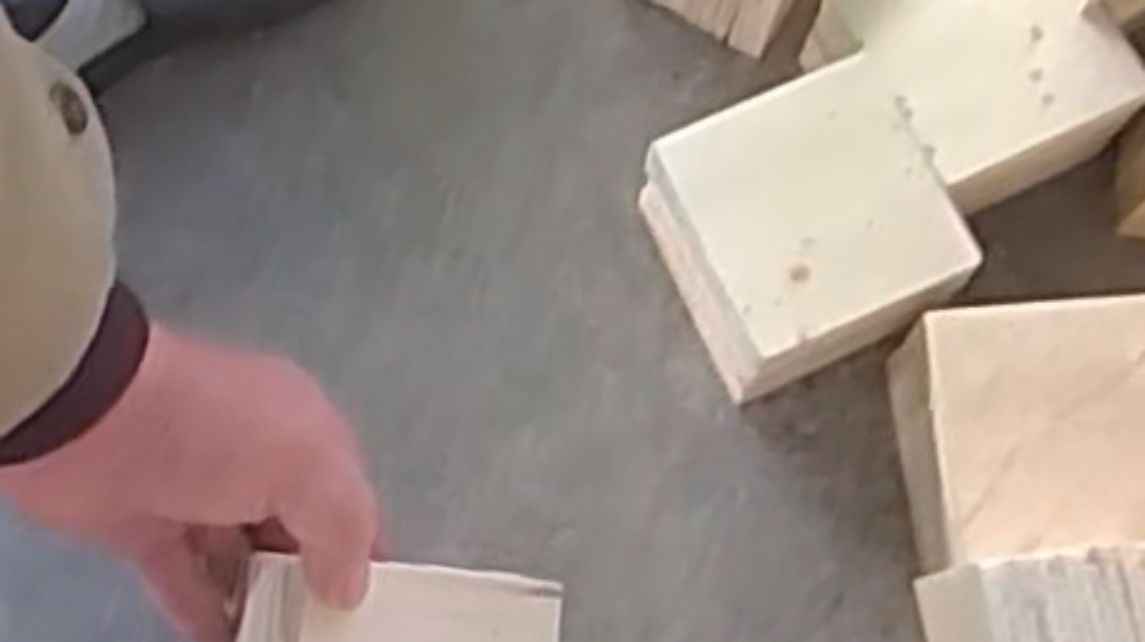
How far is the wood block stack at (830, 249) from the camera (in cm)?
64.3
